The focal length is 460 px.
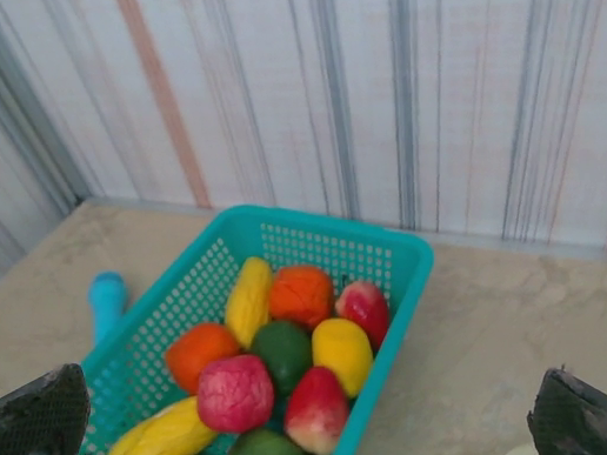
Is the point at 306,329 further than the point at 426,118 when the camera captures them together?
No

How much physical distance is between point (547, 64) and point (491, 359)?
30.5 centimetres

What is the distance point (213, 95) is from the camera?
64.7 centimetres

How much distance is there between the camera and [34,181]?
83.8 cm

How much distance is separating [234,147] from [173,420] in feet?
1.309

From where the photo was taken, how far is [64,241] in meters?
0.773

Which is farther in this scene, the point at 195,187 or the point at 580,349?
the point at 195,187

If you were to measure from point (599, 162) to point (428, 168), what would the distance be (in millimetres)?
188

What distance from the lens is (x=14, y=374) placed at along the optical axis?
0.570m

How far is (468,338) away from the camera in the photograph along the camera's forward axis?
490 millimetres

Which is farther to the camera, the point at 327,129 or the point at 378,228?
the point at 327,129

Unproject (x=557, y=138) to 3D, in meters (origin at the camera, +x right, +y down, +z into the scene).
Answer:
(0.281, -0.099, 0.508)

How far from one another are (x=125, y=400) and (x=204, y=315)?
12.3 cm

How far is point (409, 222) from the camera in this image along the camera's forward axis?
65.9 centimetres

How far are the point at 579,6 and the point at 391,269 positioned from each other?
30.5 centimetres

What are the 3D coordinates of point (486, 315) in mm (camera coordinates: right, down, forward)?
(203, 98, 508)

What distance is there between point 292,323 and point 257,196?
309mm

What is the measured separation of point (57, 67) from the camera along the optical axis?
721mm

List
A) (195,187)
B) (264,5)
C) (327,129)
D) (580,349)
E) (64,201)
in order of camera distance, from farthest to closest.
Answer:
(64,201), (195,187), (327,129), (264,5), (580,349)

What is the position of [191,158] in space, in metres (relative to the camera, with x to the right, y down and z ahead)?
(-0.179, -0.110, 0.741)

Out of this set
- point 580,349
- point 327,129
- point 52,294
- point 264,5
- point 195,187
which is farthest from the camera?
point 195,187

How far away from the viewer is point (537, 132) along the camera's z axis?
1.679ft

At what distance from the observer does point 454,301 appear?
20.88 inches
